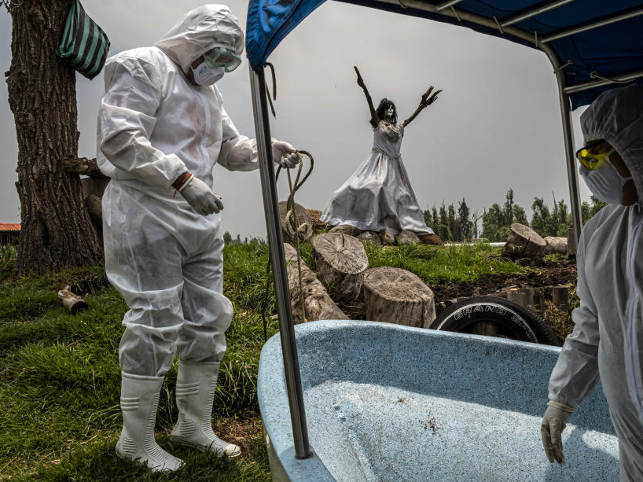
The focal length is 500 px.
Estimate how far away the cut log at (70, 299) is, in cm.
423.8
